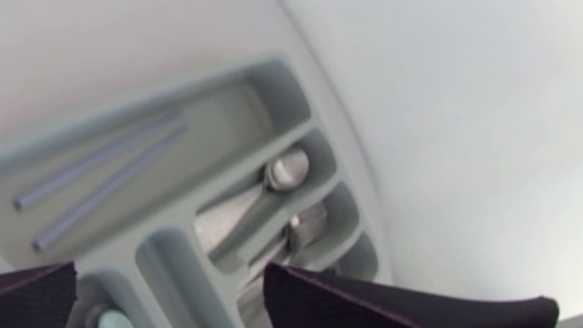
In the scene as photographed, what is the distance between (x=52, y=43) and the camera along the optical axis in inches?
9.77

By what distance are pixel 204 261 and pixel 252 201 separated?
0.130 metres

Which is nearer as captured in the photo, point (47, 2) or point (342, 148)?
point (47, 2)

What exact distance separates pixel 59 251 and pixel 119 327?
6.1cm

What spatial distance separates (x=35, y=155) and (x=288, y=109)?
282 millimetres

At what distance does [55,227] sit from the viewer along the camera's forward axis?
20.7 cm

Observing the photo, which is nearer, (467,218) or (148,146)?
(148,146)

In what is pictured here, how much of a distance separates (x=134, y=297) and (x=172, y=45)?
0.844ft

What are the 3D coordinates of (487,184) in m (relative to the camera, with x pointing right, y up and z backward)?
(0.362, -0.034, -0.644)

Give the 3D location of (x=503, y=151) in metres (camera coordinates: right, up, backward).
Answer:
(0.377, 0.021, -0.611)

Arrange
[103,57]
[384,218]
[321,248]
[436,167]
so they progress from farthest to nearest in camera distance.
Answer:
1. [384,218]
2. [436,167]
3. [321,248]
4. [103,57]

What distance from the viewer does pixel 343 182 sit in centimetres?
43.2

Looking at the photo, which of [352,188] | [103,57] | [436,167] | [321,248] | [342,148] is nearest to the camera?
[103,57]

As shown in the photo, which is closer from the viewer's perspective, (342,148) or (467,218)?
(342,148)

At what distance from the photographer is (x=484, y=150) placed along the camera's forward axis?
0.624m

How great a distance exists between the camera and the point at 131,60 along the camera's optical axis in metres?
0.312

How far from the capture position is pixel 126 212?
0.256 meters

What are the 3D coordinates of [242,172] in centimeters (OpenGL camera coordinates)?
(-3.8, -0.7, -30.0)

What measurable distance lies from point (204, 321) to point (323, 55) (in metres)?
0.523

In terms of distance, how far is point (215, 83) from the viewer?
1.147 feet

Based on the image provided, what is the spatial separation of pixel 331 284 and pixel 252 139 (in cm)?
33.2

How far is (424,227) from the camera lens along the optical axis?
2.390 feet

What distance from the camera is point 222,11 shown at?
0.466 m
